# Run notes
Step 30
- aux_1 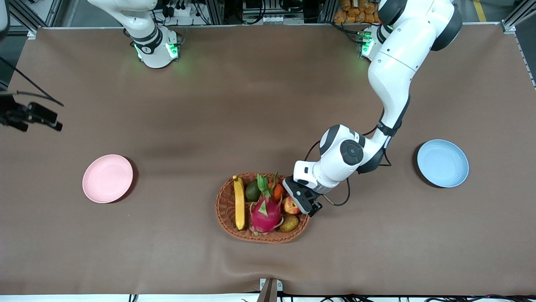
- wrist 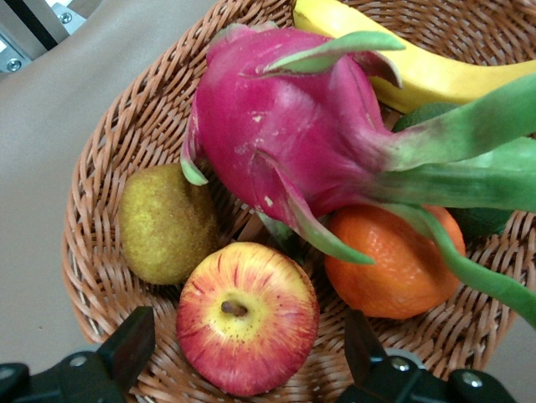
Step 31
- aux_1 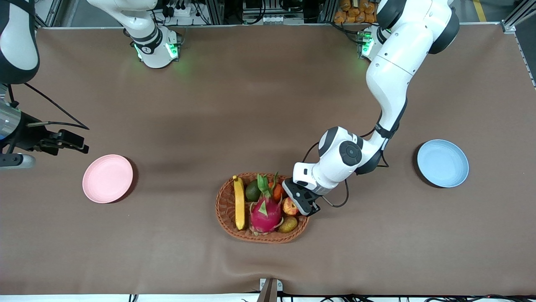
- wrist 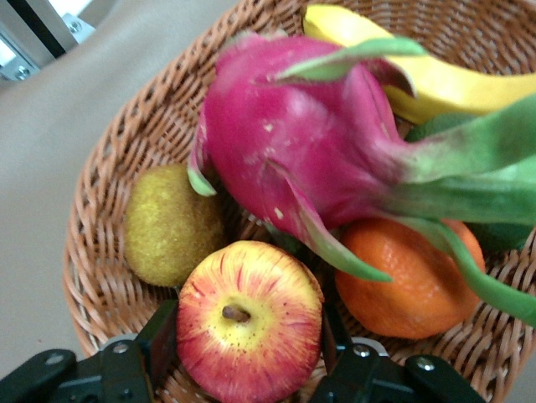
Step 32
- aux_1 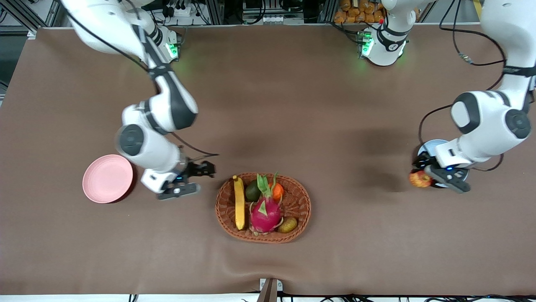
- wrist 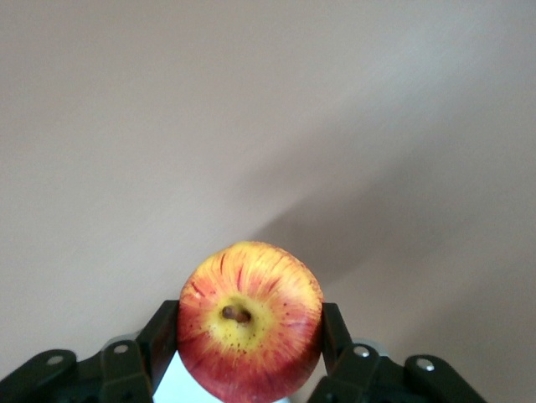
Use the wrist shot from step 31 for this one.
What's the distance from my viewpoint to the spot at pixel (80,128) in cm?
25.3 cm

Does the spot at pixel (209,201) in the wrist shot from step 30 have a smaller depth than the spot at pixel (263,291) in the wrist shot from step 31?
no

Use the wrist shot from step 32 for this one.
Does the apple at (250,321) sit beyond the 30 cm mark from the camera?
no

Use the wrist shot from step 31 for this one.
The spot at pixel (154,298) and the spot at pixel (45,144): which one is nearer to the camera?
the spot at pixel (154,298)

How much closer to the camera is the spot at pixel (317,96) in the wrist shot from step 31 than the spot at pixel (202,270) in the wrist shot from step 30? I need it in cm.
2.1 cm

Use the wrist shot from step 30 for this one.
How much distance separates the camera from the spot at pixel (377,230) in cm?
15.7 cm

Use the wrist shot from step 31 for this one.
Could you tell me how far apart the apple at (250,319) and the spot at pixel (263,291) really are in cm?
1.3 cm

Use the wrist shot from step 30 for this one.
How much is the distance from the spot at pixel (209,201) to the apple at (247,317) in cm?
7.1 cm

